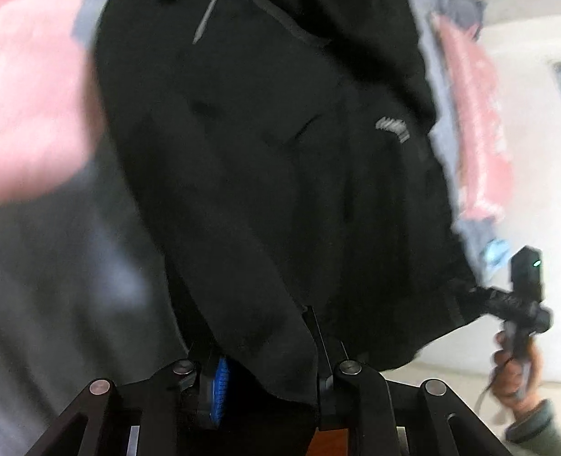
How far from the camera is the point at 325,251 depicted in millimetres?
213

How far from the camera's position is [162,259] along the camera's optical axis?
0.14 meters

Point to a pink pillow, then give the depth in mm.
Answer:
[474,133], 600 mm

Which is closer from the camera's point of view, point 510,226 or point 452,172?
point 452,172

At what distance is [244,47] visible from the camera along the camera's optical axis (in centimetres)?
18.0

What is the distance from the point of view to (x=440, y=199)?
40.6 centimetres

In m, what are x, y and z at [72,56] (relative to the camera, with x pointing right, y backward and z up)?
(-0.110, -0.099, 0.094)

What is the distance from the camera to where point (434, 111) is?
1.115 feet

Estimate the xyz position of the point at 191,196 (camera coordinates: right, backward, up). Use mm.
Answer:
(-32, -99, 11)

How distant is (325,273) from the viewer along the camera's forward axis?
210mm

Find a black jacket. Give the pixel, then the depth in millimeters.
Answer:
(278,156), 192 millimeters

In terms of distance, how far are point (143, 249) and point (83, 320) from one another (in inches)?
1.90

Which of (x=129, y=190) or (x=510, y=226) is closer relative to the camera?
(x=129, y=190)

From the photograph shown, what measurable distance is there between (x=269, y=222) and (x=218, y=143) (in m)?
0.06

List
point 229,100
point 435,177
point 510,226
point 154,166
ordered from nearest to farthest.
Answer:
point 154,166
point 229,100
point 435,177
point 510,226

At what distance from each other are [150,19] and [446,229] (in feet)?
1.54

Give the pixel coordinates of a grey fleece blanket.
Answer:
(27,293)

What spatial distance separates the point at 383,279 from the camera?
10.38 inches

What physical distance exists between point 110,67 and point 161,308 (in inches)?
5.25

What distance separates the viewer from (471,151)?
600 mm
